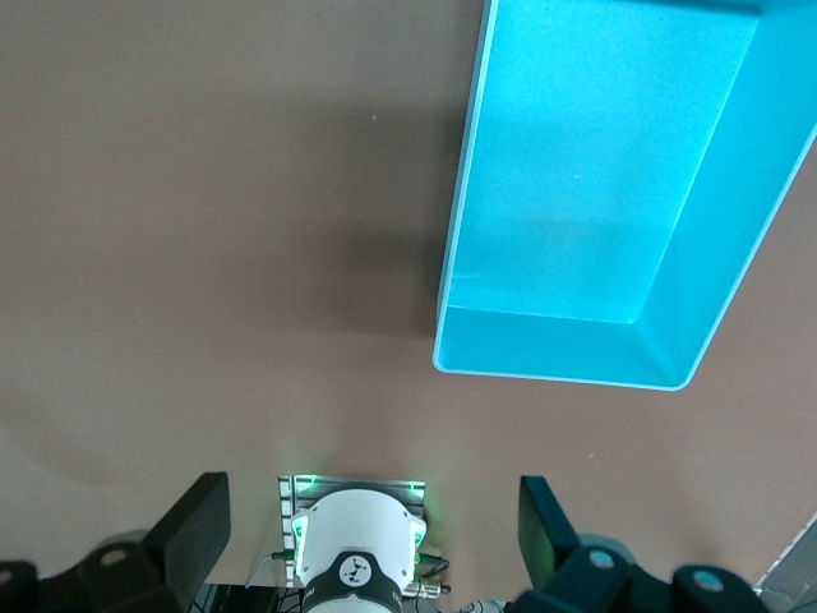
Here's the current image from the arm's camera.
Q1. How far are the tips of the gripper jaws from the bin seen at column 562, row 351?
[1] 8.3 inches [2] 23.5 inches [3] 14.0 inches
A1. 3

